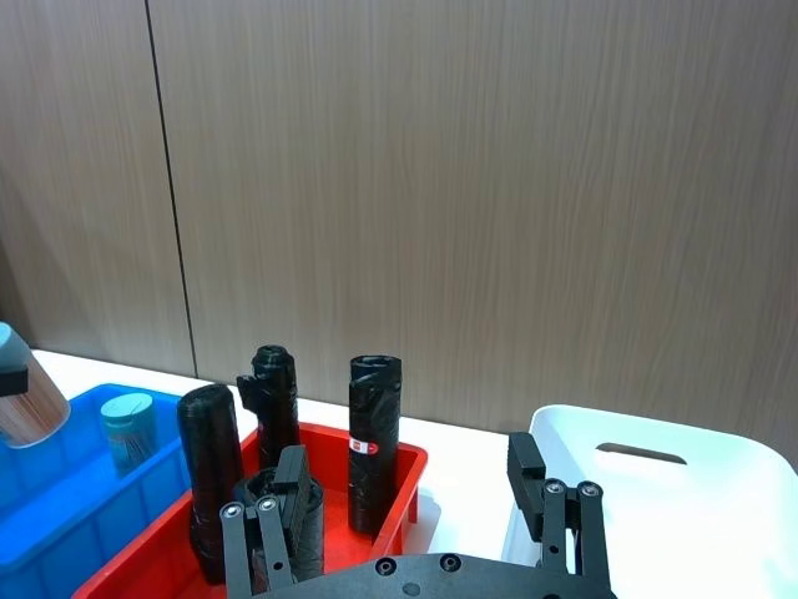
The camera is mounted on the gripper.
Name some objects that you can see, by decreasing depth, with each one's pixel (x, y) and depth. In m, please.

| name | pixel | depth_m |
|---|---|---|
| blue plastic bin | [65, 509] | 0.480 |
| black plastic bag roll | [269, 393] | 0.445 |
| white plastic bin | [690, 512] | 0.433 |
| black plastic bag roll | [375, 381] | 0.415 |
| red plastic bin | [160, 563] | 0.366 |
| black plastic bag roll | [207, 422] | 0.357 |

